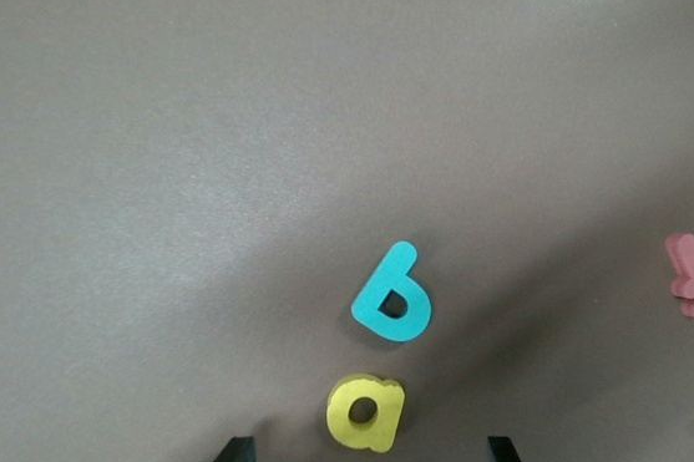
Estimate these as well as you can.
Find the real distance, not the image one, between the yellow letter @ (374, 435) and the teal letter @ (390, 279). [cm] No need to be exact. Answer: 5 cm
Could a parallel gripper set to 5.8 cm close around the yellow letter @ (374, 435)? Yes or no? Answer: yes
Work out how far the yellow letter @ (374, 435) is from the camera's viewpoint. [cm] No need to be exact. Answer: 17 cm
